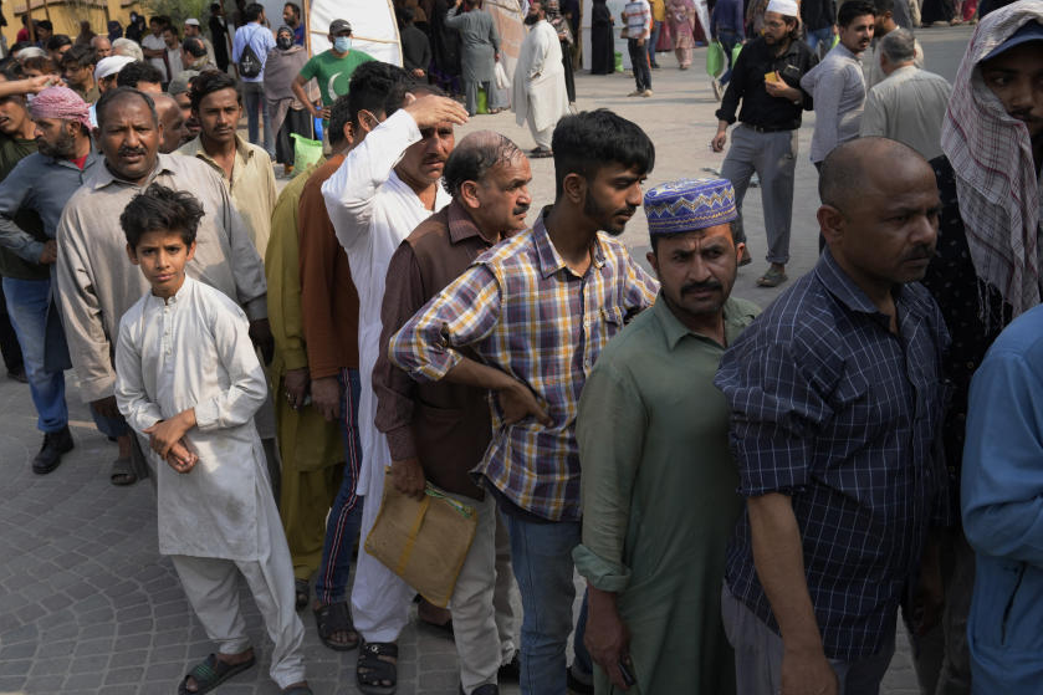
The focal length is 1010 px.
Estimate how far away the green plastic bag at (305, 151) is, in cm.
461.3
